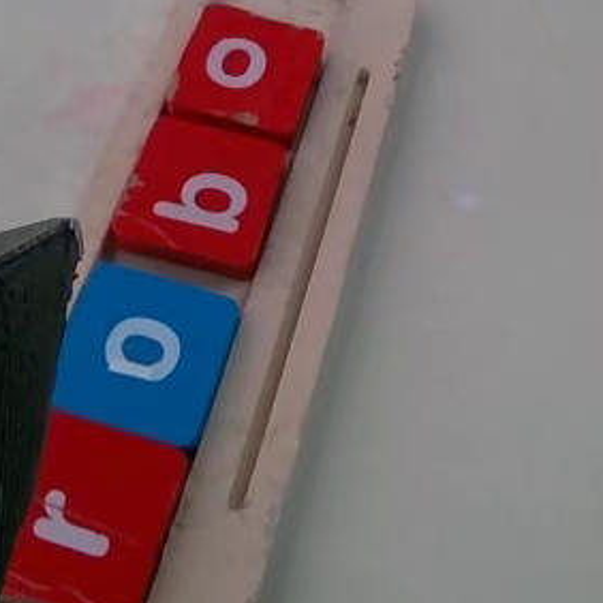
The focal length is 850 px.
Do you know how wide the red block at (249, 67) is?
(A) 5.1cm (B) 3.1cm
(B)
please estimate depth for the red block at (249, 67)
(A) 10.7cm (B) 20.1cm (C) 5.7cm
(B)
